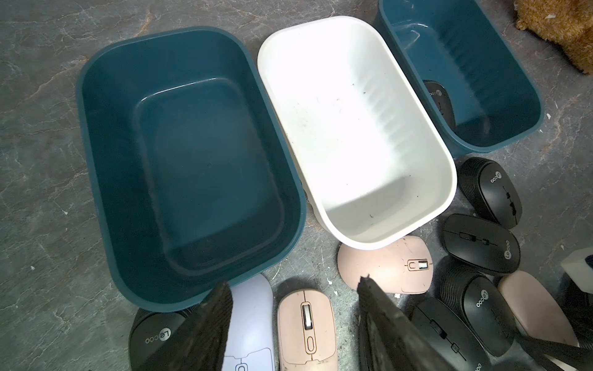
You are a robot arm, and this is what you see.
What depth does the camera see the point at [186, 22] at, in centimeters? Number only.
30.1

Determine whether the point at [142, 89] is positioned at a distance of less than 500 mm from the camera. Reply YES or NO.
YES.

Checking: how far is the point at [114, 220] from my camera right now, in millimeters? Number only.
173

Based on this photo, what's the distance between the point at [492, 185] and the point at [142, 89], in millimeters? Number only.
451

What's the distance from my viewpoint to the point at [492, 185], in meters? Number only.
0.269

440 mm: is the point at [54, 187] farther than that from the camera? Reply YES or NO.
NO.

